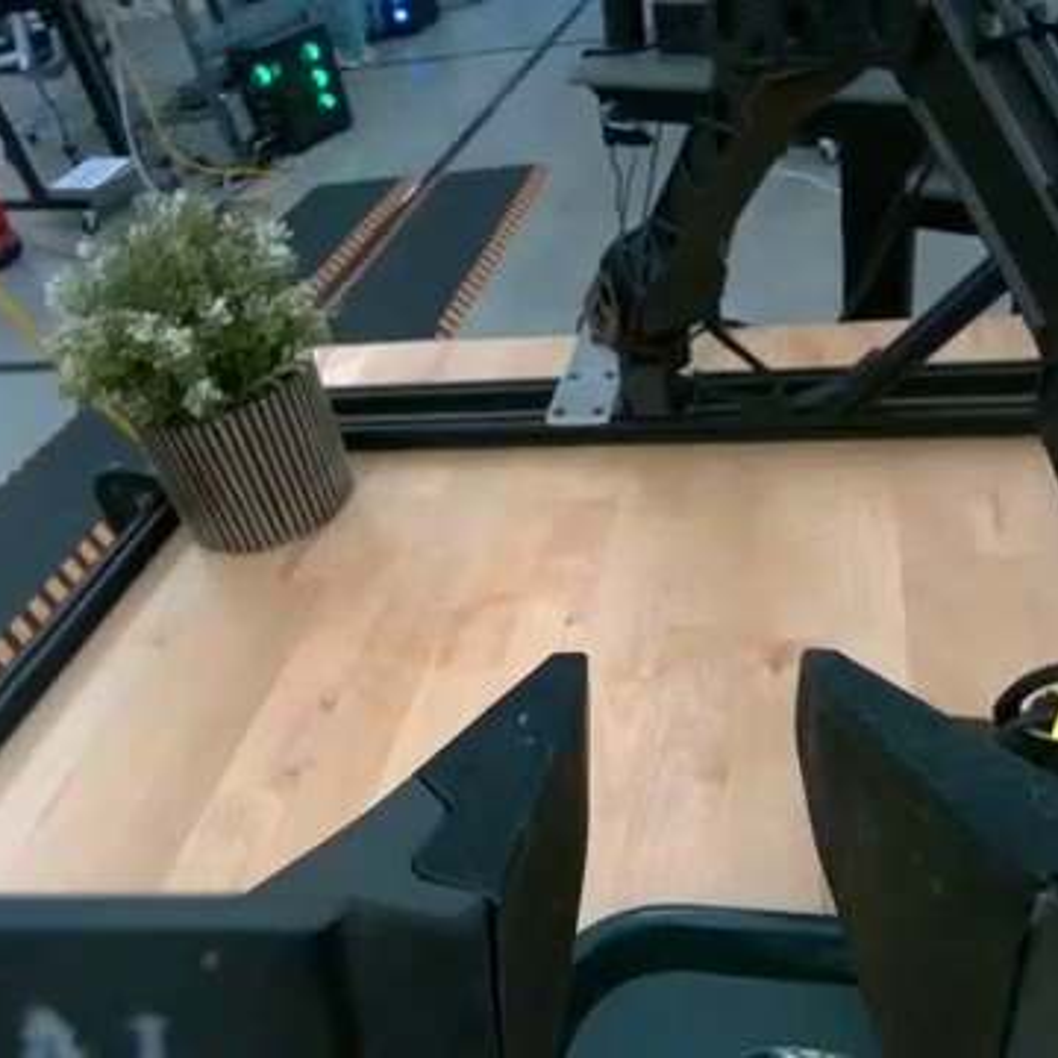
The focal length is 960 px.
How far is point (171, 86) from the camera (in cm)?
432.7
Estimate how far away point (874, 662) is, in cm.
52.7
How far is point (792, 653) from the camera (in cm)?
54.2
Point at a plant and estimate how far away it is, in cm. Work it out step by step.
Location: (192, 324)
Edge pixels: (55, 367), (291, 254)
Apparent size = sqrt((291 - 55)^2 + (367 - 254)^2) = 262 px
Actual size ≈ 16.7 cm
Distance = focal length * actual size / apparent size = 960 * 16.7 / 262 = 61.2 cm
